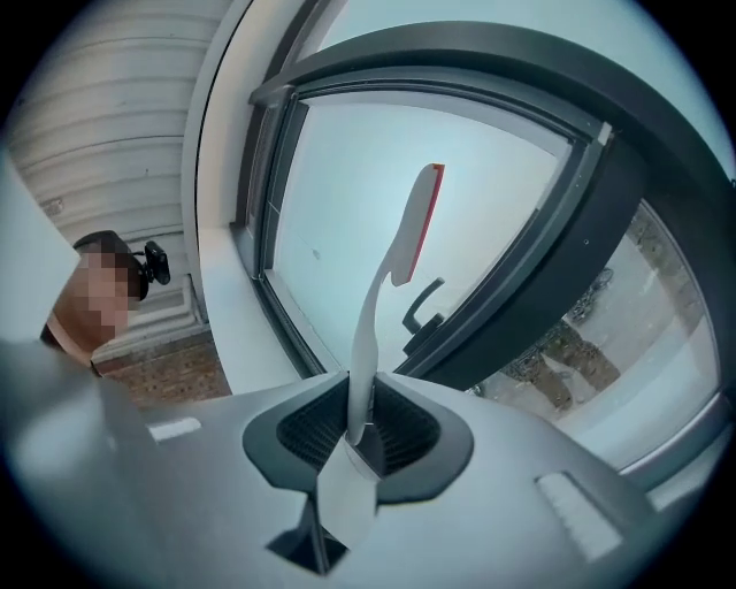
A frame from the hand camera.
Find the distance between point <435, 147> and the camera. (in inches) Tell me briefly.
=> Point <435, 147> appears at a camera distance of 9.9 inches.
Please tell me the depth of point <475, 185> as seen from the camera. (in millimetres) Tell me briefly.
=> Looking through the camera, point <475, 185> is about 229 millimetres away.
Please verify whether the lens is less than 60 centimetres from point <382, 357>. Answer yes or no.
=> yes
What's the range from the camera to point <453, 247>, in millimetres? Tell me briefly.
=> The camera is separated from point <453, 247> by 275 millimetres.
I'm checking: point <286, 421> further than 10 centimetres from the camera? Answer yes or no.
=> no
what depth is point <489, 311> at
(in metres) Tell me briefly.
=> The z-distance from the camera to point <489, 311> is 0.202 metres.
